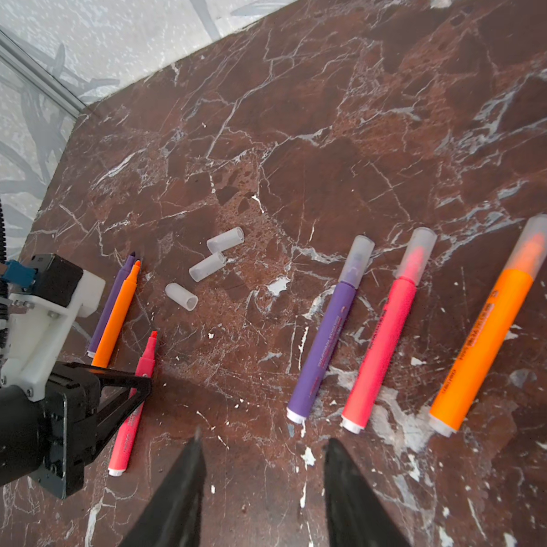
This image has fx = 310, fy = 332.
Query: If the arm must approach the capped purple pen @ (327, 336) from the side without crossing over the capped orange pen @ (490, 331) in the image, should it come from the left or right?
[1] left
[2] right
Result: 1
Query: To make space for a caption beside the capped pink-red pen @ (381, 336), away from the capped orange pen @ (490, 331), should the image be padded on the right or left edge?
[1] left
[2] right
Result: 1
